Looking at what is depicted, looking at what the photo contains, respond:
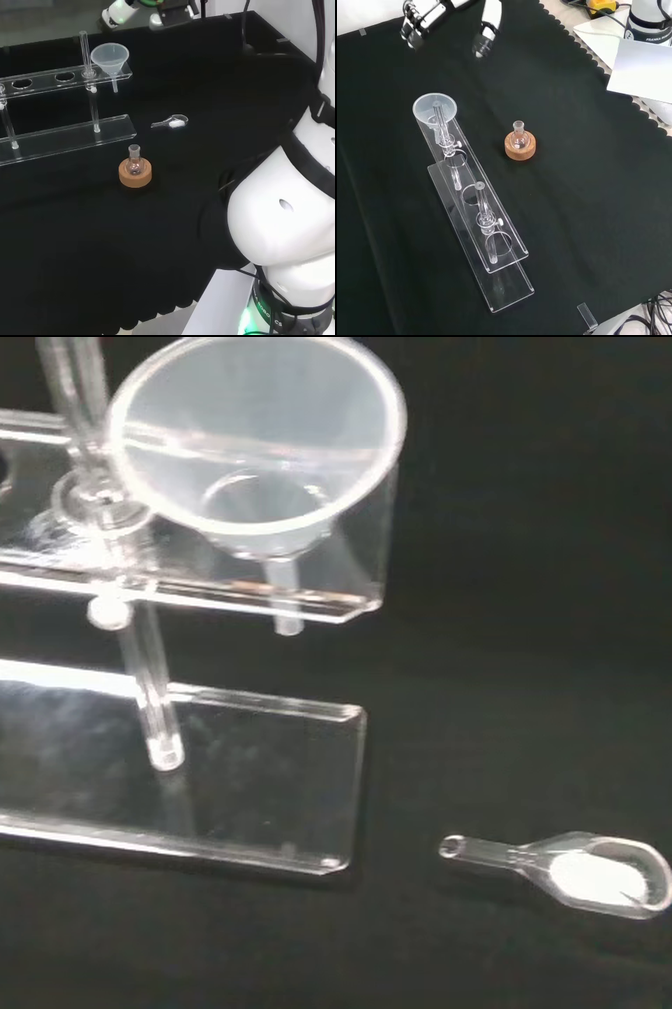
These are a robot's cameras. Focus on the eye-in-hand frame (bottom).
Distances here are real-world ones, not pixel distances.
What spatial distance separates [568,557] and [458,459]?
0.111 metres

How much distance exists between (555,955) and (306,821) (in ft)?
0.429

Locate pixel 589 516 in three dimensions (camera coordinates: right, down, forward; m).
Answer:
(0.165, -0.103, 0.570)

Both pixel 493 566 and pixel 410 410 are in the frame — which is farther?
pixel 410 410

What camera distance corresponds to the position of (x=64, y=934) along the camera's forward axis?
389mm

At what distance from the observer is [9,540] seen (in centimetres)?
28.3

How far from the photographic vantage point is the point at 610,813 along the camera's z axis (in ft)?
1.445

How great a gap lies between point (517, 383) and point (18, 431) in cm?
44.4

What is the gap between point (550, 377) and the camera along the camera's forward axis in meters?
0.661

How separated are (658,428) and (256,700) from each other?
0.370 m

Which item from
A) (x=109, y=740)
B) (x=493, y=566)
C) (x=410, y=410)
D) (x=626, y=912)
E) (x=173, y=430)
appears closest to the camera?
(x=173, y=430)

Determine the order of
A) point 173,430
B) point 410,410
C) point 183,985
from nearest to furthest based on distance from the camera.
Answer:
1. point 173,430
2. point 183,985
3. point 410,410

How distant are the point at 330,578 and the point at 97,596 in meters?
0.087

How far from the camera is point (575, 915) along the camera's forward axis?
0.406 m

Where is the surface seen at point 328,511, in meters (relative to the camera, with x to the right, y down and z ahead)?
(-0.002, -0.046, 0.244)

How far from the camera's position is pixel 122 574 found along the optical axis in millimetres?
278

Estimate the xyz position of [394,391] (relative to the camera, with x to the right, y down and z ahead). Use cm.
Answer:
(1.7, -8.5, 26.0)

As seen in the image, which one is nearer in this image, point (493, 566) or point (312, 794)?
point (312, 794)

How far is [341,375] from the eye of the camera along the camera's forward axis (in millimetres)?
271

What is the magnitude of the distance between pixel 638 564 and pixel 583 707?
0.122m

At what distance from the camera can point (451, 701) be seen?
0.476m

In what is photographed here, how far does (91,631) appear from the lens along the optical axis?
492 millimetres

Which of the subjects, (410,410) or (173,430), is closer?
(173,430)
